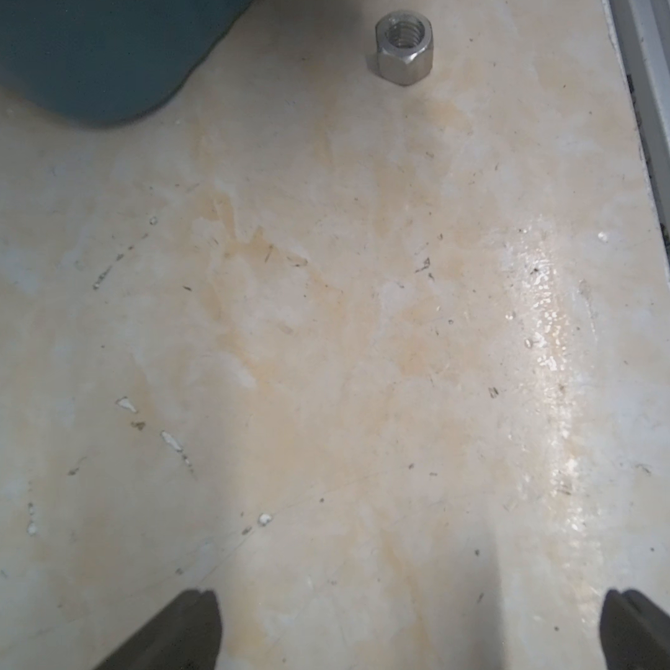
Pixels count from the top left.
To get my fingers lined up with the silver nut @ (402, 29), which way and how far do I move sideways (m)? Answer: Right by 0.002m.
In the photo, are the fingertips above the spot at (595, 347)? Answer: No.
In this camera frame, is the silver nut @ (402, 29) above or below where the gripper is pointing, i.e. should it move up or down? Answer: Up.
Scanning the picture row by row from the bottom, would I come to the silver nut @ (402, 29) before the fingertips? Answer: No.
